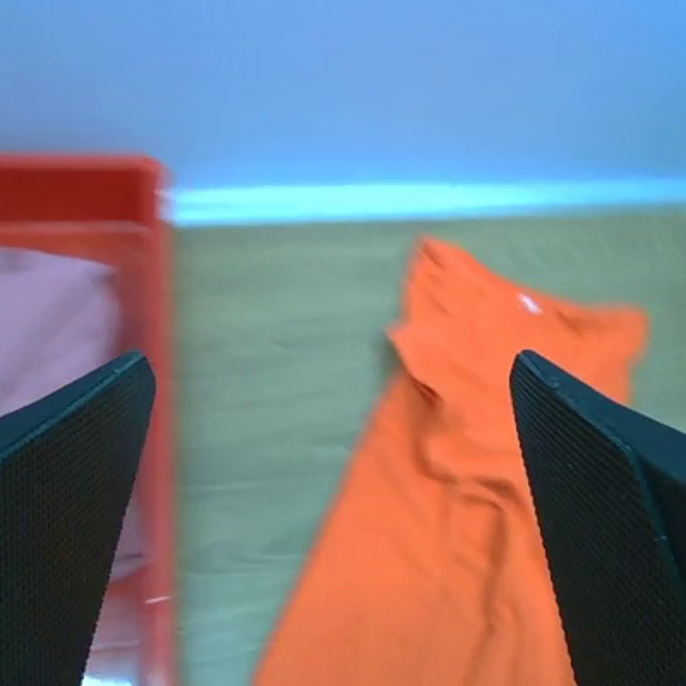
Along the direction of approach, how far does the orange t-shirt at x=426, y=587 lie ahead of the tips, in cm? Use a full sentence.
Measured along the approach axis, the fingertips are short of the orange t-shirt at x=426, y=587 by 6.3 cm.
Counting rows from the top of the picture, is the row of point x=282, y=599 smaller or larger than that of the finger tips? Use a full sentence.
The row number is larger for point x=282, y=599.
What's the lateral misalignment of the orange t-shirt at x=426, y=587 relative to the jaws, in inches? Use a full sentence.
Laterally, the orange t-shirt at x=426, y=587 lies away from the gripper tips by 2.3 in right.
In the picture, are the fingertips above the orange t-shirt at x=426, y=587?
Yes.
